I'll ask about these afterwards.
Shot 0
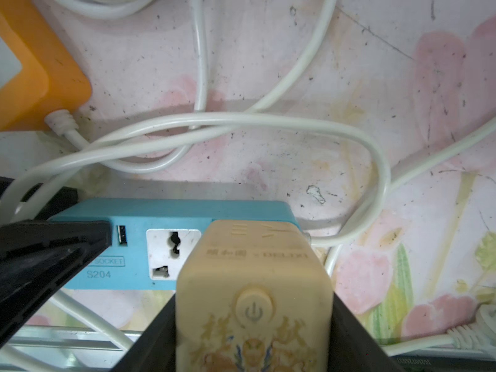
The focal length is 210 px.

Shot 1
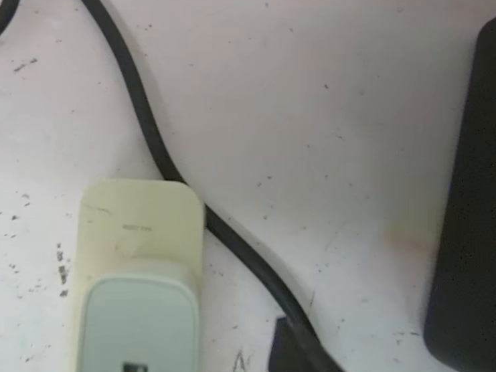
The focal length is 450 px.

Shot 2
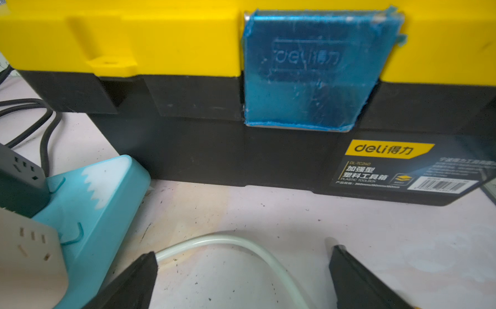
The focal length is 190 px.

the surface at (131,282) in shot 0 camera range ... 137 mm
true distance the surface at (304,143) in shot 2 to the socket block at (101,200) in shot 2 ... 163 mm
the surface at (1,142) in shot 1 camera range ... 176 mm
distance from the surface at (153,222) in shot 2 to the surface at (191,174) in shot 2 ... 58 mm
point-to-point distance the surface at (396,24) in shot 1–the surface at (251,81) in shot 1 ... 76 mm
